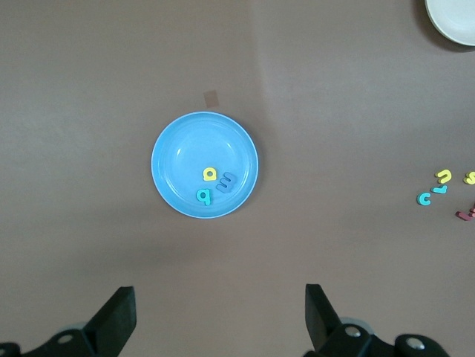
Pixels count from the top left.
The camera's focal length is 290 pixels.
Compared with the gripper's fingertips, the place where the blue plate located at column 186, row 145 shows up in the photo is higher.
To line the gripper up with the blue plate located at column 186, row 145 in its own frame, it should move 91 mm to the left and 97 mm up.
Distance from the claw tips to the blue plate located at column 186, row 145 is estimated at 412 mm.
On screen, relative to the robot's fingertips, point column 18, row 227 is higher.
